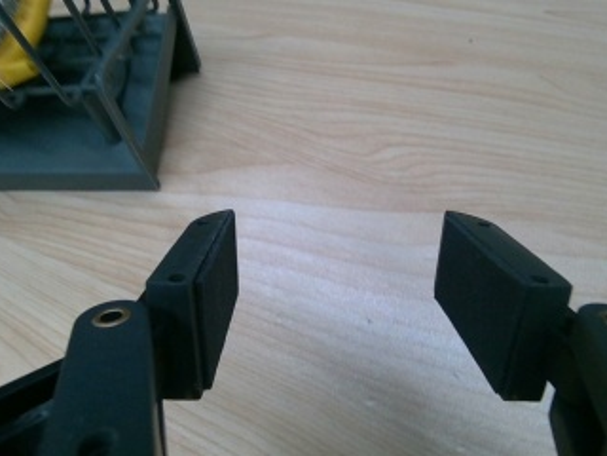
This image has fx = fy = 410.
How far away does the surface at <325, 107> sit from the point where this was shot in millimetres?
217
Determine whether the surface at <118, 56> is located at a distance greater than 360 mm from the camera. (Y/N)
N
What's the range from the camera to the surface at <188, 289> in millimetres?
71
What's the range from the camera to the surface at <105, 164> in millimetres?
192
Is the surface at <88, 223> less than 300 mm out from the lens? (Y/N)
Y
